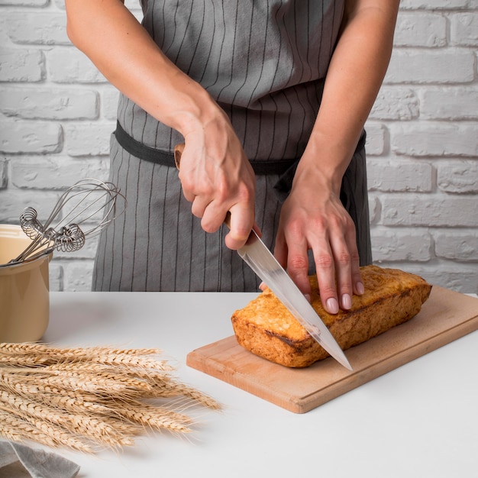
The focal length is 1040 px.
Question: I'd like to know how much farther pixel (127, 69) is than pixel (31, 402) from where the camera is. Round it. Don't use digits.
Answer: twenty-four centimetres

Question: So how far is the knife at (282, 286) from pixel (450, 397)? Round it. Don't use digits.
Answer: twenty centimetres

Question: Which one's nearer, pixel (450, 397) or pixel (219, 269)?
Answer: pixel (450, 397)

Question: What's the range from the camera to the knife? Round it. Don't use digits.
Answer: one hundred seven centimetres

Question: Checking: how far is pixel (31, 402) from pixel (127, 69)? Round it. Don't use digits.
Answer: forty-one centimetres

